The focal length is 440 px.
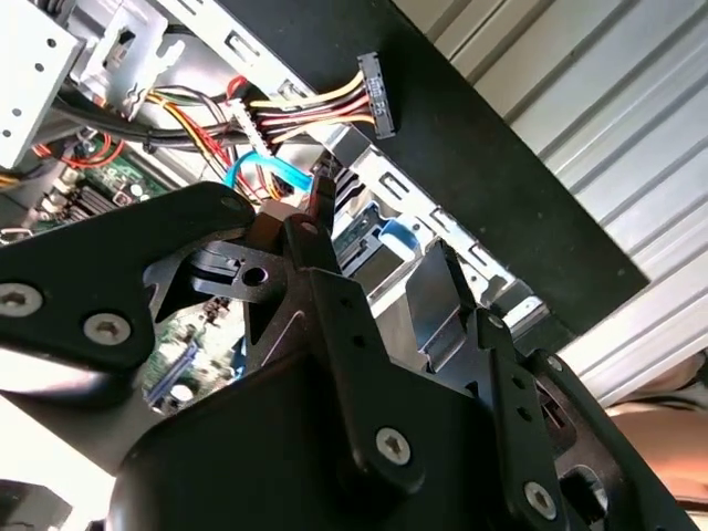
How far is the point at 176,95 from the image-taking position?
28.3 cm

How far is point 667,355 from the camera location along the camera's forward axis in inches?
16.03

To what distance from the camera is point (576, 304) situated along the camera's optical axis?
178 millimetres

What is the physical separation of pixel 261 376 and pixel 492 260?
126 millimetres

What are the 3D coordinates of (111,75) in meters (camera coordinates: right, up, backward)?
(-0.137, 0.106, -0.246)

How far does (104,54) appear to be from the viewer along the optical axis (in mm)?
241

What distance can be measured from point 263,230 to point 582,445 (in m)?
0.090

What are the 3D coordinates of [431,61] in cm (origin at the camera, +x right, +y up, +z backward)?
(2.5, 6.4, -13.7)

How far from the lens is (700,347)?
40.2cm

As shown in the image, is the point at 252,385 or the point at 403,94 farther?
the point at 403,94

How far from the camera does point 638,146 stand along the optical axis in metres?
0.320

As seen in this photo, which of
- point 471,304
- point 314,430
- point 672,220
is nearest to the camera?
point 314,430

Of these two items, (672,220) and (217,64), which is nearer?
(217,64)

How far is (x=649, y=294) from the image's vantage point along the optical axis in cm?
37.9

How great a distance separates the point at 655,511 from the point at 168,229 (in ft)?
0.360

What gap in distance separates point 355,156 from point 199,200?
7.1 cm

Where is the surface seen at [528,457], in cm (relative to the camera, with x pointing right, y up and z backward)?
(3.1, -3.4, -7.6)

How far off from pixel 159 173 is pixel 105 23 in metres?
0.099

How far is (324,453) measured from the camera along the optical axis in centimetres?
6.6

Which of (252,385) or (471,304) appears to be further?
(471,304)

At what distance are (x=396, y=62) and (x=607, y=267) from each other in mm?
112

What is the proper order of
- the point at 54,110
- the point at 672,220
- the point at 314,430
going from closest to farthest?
the point at 314,430 < the point at 54,110 < the point at 672,220

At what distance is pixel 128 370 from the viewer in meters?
0.062
